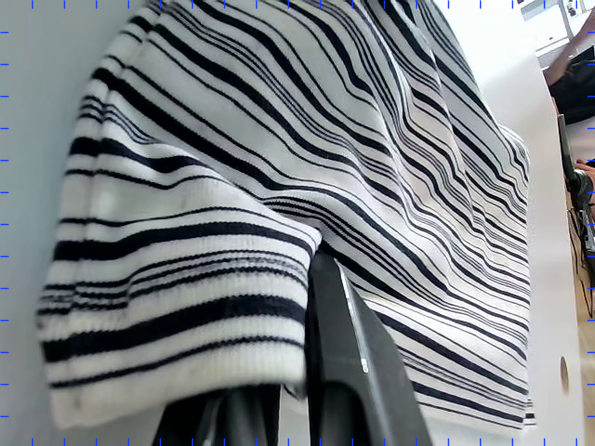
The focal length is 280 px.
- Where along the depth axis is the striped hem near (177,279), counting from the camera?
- 5.9 centimetres
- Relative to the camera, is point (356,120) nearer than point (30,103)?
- no
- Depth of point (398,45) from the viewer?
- 13.5 centimetres
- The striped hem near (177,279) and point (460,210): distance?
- 16.4 centimetres
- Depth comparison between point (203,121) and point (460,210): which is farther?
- point (460,210)
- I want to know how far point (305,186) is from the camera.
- 10.0 centimetres
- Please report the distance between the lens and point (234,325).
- 5.5 centimetres
